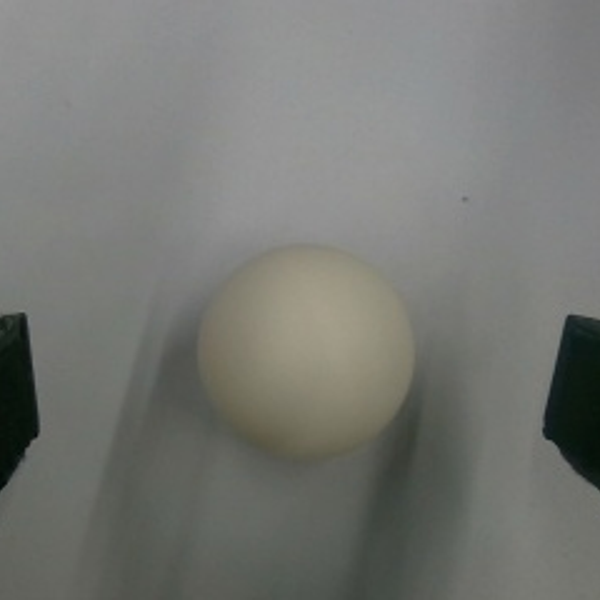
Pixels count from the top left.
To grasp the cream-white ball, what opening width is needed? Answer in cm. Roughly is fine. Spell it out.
Four centimetres.
